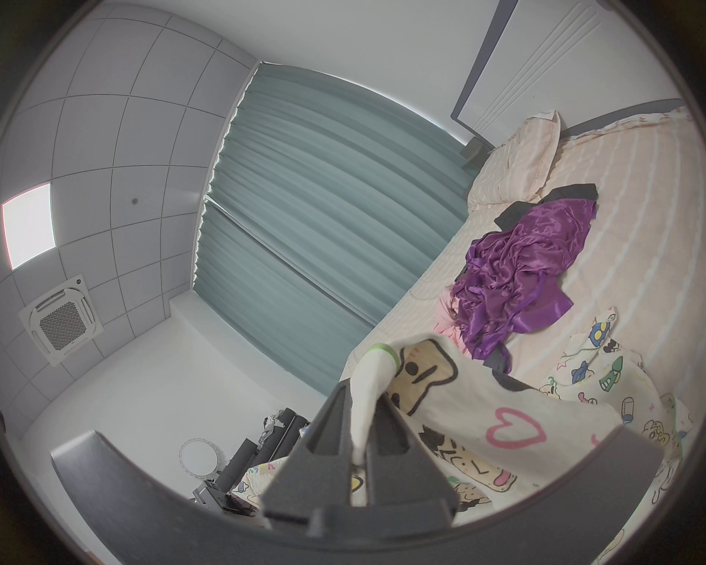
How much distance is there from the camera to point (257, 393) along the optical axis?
89.04 inches

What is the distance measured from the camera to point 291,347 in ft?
7.811

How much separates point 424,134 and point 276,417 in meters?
3.518

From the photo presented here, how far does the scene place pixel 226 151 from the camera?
164.4 cm

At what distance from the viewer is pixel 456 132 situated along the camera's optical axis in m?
1.058

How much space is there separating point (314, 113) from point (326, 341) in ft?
7.688

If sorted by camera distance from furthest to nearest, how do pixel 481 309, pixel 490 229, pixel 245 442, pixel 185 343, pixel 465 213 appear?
pixel 185 343 → pixel 245 442 → pixel 465 213 → pixel 490 229 → pixel 481 309

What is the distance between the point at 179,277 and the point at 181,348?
106.4cm

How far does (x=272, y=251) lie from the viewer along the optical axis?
1907mm

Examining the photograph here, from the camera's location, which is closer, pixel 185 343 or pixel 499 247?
pixel 499 247

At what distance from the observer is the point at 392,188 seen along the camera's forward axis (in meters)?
1.431

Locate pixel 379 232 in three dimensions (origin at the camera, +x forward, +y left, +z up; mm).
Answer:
(1584, -233, 424)

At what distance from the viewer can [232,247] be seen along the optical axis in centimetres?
206.1

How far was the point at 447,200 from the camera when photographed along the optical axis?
1355 millimetres

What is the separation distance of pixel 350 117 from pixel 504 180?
4.450 ft

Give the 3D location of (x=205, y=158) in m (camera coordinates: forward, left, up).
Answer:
(1.581, 1.670, 1.406)

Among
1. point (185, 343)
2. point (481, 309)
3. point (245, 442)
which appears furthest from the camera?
point (185, 343)

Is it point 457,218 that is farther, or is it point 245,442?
point 245,442

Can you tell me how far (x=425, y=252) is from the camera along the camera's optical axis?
1.536m

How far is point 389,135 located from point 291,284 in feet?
5.593

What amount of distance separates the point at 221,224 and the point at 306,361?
2.061 m

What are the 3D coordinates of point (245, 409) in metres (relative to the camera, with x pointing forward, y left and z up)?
(2.105, 1.475, -1.746)

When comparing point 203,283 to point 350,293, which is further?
point 203,283
